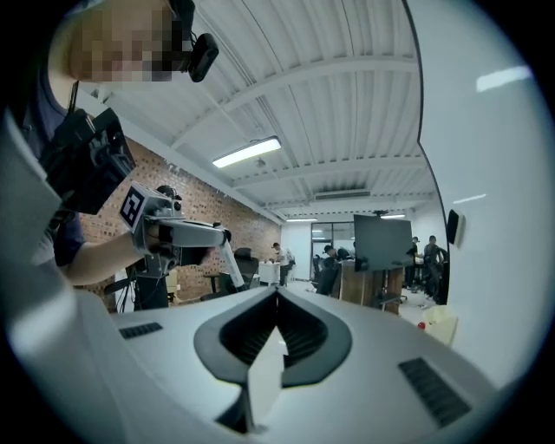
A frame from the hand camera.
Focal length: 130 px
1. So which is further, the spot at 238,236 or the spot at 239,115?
spot at 238,236
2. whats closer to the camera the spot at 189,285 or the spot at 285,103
spot at 285,103
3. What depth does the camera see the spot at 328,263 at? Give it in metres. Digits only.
1.63
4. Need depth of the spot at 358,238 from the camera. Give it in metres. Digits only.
1.42
